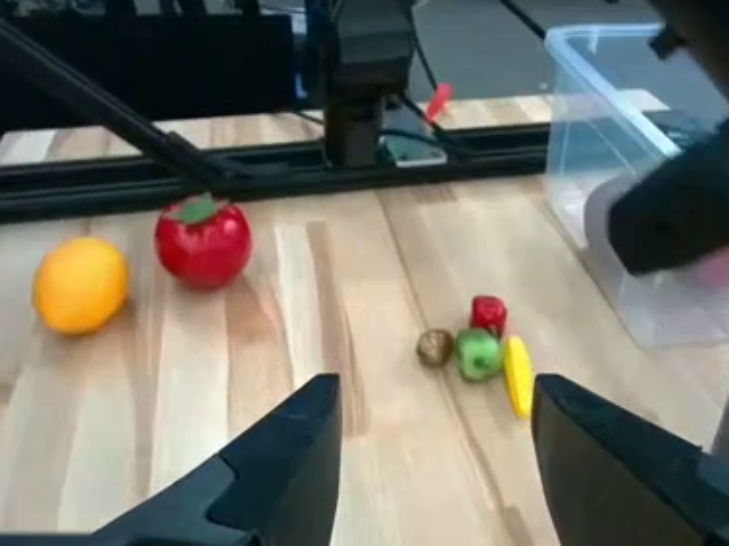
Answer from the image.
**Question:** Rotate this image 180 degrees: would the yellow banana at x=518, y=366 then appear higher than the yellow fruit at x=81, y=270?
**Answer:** Yes.

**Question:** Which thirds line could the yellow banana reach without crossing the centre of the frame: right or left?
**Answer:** Right.

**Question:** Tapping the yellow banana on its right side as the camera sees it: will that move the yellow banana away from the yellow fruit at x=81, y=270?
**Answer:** No.

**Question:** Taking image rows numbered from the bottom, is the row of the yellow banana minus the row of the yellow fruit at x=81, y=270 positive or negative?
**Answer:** Negative.

